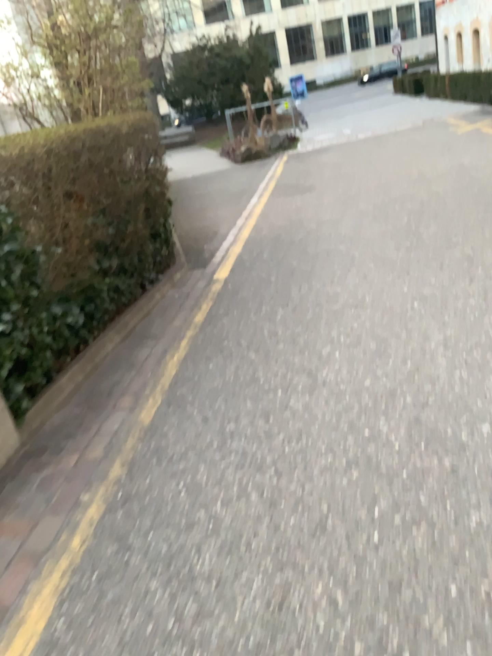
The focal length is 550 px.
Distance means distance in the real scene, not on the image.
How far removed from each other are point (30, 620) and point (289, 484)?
3.33 ft

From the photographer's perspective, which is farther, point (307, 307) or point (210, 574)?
point (307, 307)

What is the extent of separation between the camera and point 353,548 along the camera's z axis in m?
1.80

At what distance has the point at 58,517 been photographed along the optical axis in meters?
2.32

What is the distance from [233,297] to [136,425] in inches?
72.6

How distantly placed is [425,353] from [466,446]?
2.70 ft

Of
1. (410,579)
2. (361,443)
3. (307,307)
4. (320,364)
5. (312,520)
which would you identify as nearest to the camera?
(410,579)

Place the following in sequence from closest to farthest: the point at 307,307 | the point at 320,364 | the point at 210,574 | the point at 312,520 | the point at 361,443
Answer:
the point at 210,574, the point at 312,520, the point at 361,443, the point at 320,364, the point at 307,307

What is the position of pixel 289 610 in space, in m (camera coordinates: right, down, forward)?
(0.13, 0.86, 1.64)

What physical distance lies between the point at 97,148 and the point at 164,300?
4.57 ft

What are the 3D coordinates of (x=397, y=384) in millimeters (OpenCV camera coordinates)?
(746, 311, 2695)

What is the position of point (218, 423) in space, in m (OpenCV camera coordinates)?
(-0.13, 0.51, 2.74)

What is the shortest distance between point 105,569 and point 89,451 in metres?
0.86

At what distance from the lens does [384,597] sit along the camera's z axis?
1612 mm

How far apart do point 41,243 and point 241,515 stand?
2005 mm

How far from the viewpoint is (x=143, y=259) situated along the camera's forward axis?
4.72m

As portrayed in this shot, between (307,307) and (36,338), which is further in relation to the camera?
(307,307)

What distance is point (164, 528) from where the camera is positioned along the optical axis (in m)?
2.11

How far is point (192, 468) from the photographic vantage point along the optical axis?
7.95 ft

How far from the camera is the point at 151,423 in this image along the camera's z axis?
2896 millimetres

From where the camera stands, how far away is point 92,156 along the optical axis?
3740 mm

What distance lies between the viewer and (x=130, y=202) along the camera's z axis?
14.5 ft

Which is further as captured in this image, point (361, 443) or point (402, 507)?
point (361, 443)
